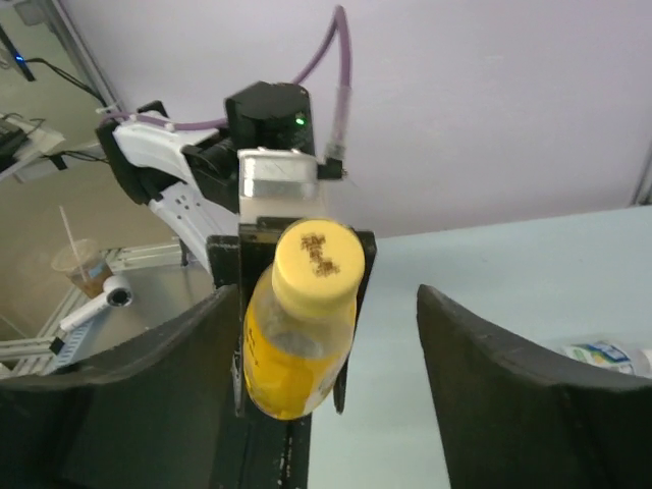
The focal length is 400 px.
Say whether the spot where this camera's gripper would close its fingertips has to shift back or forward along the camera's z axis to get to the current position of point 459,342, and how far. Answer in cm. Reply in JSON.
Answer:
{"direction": "back", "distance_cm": 5.4}

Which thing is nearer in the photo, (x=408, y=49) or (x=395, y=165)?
(x=408, y=49)

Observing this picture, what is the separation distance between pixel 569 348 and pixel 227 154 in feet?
1.723

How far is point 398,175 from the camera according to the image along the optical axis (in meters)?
0.843

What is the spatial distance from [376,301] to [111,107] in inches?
24.37

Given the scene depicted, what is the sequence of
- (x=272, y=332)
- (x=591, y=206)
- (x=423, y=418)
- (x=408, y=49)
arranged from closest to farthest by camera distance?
(x=272, y=332)
(x=423, y=418)
(x=408, y=49)
(x=591, y=206)

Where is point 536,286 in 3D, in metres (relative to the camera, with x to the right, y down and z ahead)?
(0.368, 0.071, 0.707)

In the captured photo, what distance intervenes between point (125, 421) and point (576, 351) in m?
0.612

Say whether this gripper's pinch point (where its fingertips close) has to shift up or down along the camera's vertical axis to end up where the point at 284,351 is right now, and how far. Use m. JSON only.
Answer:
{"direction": "down", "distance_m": 0.025}

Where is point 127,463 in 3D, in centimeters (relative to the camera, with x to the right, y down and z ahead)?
(-3.6, 3.8, 6.9)

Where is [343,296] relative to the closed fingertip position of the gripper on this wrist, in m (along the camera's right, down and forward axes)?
(0.005, -0.001, -0.023)

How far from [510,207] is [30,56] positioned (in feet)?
3.202

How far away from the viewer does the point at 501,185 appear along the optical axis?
2.775ft

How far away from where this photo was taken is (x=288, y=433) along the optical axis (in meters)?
0.596

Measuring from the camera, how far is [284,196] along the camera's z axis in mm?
233

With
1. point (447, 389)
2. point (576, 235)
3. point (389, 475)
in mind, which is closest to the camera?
point (447, 389)

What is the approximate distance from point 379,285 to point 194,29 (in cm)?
56.4

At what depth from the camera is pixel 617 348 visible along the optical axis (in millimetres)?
527

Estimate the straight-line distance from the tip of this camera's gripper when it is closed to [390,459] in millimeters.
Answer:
486

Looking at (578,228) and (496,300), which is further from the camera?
(578,228)

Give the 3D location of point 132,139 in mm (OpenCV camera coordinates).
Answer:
(-237, -129, 473)

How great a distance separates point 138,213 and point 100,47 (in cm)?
36.6

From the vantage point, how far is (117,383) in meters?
0.064

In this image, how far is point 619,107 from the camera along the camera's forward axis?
2.374ft

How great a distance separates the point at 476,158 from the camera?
807 mm

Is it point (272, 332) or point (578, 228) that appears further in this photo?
point (578, 228)

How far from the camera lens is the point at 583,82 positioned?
2.287 ft
